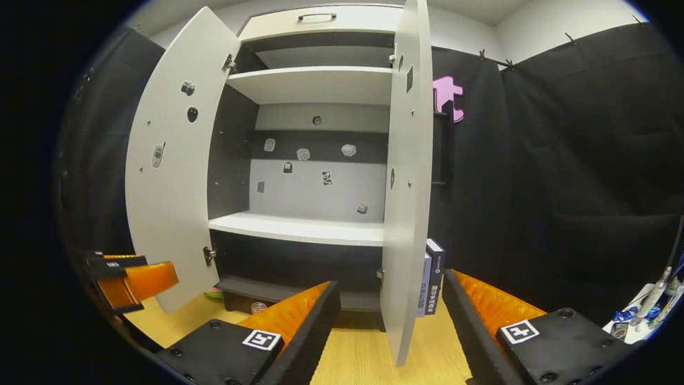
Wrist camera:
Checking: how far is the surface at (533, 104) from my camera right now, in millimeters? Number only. 709
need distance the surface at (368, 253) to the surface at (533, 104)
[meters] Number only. 1.133
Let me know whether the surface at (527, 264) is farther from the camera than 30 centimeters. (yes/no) yes
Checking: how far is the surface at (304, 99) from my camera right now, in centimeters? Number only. 68.0
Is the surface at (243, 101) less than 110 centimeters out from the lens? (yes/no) yes
